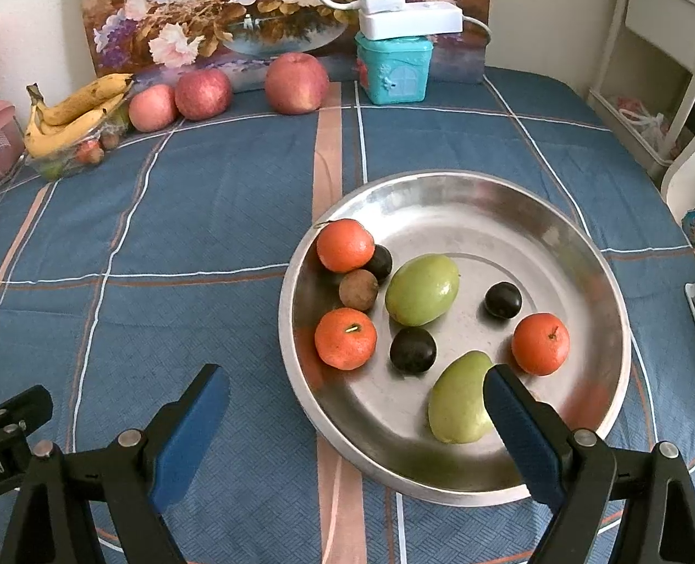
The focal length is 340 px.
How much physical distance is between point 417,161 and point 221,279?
8.07 inches

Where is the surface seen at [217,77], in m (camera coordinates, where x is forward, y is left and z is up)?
(0.349, 0.167, 0.258)

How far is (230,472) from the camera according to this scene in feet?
0.568

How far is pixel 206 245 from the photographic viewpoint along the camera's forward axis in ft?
0.864

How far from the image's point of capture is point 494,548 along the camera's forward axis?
5.41 inches

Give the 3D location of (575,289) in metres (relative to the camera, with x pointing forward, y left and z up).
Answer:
(0.217, -0.175, -0.007)

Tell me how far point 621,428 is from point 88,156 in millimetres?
639

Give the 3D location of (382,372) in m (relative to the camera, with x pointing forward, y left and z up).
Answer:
(0.205, -0.022, -0.056)

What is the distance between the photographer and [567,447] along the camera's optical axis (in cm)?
6.1

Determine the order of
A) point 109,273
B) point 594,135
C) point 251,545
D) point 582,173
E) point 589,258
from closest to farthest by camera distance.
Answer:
point 251,545
point 589,258
point 109,273
point 582,173
point 594,135

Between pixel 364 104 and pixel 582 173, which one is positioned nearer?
pixel 582 173

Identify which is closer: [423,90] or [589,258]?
[589,258]

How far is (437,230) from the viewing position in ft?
0.851

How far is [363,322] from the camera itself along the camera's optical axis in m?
0.195

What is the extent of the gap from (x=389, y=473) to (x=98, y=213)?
37.7 cm

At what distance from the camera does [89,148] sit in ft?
1.092

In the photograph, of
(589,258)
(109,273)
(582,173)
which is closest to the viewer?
(589,258)

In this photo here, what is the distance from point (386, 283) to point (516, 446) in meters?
0.167

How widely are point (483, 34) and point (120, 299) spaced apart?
1.762ft

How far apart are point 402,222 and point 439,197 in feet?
0.120

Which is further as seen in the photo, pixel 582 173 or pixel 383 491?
pixel 582 173

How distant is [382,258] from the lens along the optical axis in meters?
0.231

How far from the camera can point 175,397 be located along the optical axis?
7.80 inches
